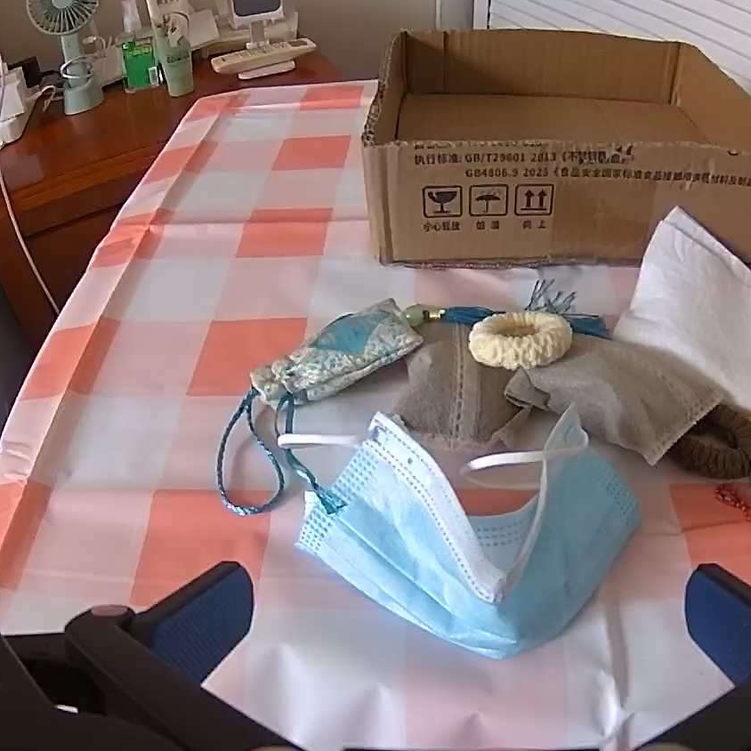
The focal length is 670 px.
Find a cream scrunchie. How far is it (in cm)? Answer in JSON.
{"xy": [520, 340], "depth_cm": 27.8}
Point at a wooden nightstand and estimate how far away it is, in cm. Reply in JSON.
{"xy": [69, 153], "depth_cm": 62.0}
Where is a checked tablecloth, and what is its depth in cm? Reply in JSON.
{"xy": [230, 349], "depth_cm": 32.8}
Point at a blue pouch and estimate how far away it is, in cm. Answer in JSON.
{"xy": [336, 358], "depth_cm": 28.7}
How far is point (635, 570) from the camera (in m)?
0.24
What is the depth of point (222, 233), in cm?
39.4
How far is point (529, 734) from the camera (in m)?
0.20
